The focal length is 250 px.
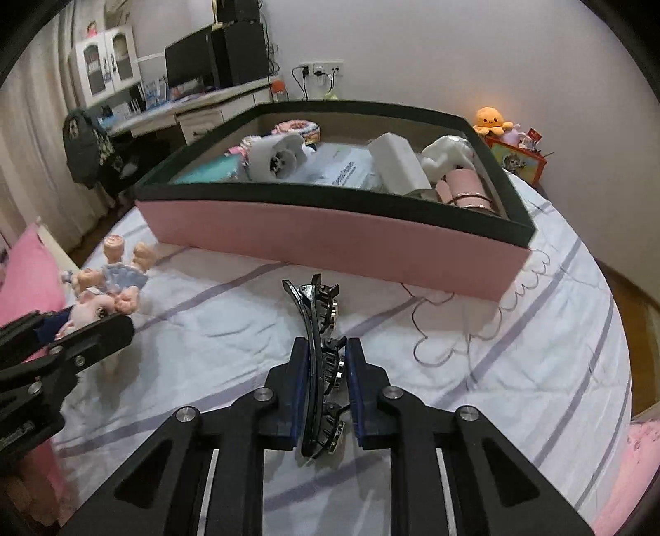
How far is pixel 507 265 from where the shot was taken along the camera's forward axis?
115 millimetres

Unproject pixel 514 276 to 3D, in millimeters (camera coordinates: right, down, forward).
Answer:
(110, -4, 119)

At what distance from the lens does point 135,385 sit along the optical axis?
112 millimetres

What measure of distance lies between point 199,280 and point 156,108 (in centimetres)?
198.6

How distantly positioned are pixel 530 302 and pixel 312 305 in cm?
14.8

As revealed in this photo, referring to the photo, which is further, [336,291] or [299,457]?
[336,291]

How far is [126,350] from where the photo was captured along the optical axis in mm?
127

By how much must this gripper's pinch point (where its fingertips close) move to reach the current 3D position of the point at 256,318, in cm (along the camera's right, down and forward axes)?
(-4.0, -1.6, 1.2)

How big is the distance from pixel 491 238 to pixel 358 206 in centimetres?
7.1

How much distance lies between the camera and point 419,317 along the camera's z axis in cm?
13.7

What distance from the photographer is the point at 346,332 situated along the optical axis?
0.439ft

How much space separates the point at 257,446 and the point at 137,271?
12.0 centimetres

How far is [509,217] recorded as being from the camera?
0.392 ft

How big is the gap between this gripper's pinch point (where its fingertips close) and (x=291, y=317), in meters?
0.029

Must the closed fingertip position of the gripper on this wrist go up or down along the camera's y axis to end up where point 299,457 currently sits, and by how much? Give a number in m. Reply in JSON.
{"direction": "down", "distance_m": 0.041}

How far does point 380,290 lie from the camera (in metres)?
0.150

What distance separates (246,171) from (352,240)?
120 mm

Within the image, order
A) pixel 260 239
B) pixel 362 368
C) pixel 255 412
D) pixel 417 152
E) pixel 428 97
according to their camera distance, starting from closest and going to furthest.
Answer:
pixel 255 412
pixel 362 368
pixel 260 239
pixel 417 152
pixel 428 97

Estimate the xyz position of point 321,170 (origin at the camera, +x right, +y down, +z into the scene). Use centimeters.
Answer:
(-0.3, -8.4, 17.7)

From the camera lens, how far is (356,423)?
2.78 inches

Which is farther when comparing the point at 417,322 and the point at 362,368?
the point at 417,322

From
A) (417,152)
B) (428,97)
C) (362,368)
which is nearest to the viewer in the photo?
(362,368)

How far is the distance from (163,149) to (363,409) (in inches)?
82.01

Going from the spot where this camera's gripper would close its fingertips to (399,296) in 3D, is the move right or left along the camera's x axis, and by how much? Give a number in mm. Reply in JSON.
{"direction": "right", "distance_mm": 43}

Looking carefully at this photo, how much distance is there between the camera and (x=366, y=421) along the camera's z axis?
0.069 m

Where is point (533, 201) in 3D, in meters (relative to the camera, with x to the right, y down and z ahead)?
(0.240, -0.094, 0.207)

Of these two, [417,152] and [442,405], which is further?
[417,152]
